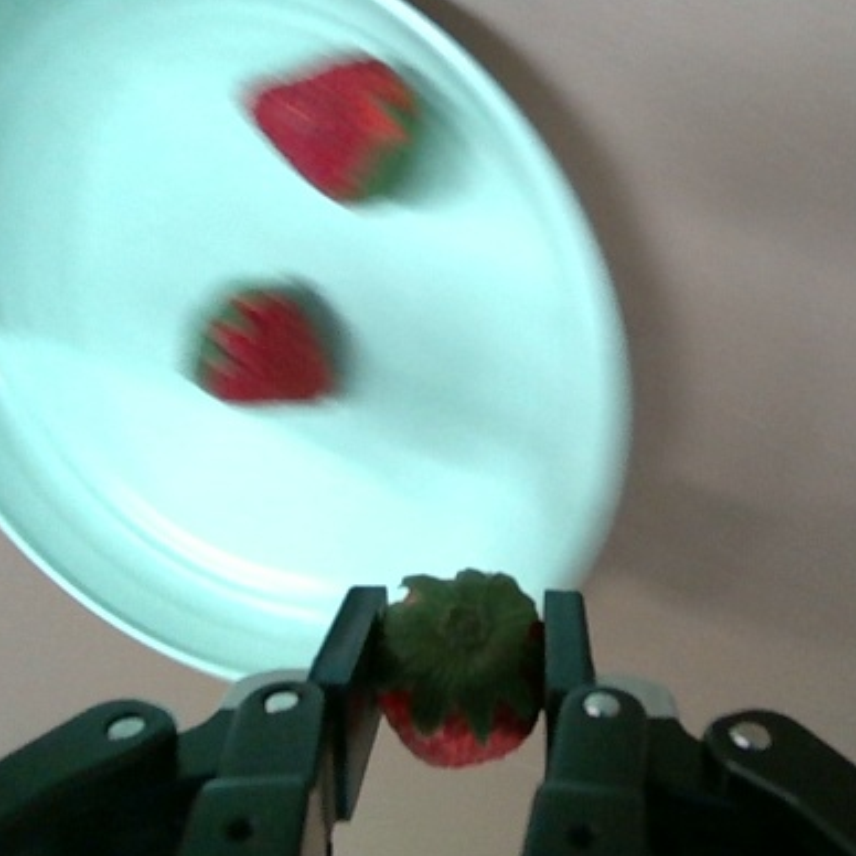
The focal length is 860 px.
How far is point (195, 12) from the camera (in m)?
0.195
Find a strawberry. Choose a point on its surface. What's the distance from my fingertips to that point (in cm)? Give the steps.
Where the fingertips would meet: at (462, 670), depth ≈ 16.4 cm
Strawberry: at (457, 667), depth ≈ 14.3 cm
Ahead = object depth − fingertip depth = 14.3 − 16.4 = -2.1 cm
Right of the fingertips ≈ 0.0 cm
Down from the fingertips ≈ -0.9 cm
Total distance = √(ahead² + right² + down²) = √((-2.1)² + 0.0² + (-0.9)²) = 2.3 cm
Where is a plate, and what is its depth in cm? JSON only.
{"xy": [69, 471], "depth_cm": 25.3}
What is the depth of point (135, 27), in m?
0.200
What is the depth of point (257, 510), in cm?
24.6
